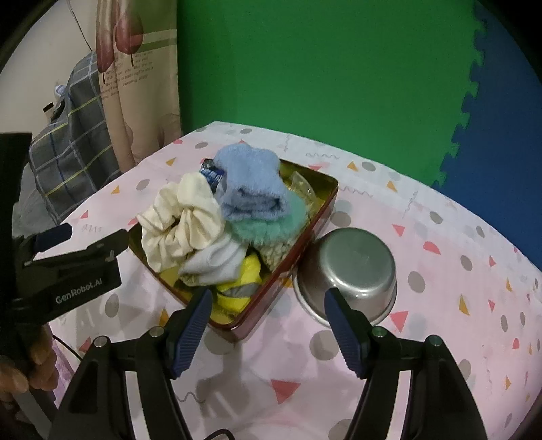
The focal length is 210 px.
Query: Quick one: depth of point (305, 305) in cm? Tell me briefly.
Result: I'd estimate 20.8 cm.
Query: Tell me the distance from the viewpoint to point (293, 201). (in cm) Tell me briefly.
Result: The camera is 20.0 cm from point (293, 201).
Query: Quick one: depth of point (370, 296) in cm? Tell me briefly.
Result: It's roughly 17.4 cm from the lens.
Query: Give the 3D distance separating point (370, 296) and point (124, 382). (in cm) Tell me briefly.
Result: Around 19.9 cm, point to point.
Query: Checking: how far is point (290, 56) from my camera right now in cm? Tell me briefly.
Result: About 34.0 cm.
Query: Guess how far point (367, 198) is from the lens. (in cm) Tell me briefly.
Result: Roughly 31.8 cm from the viewpoint.
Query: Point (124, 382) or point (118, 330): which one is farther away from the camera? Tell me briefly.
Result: Point (118, 330), it's more distant.
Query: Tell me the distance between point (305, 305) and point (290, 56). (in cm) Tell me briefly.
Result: Estimated: 49.5 cm.
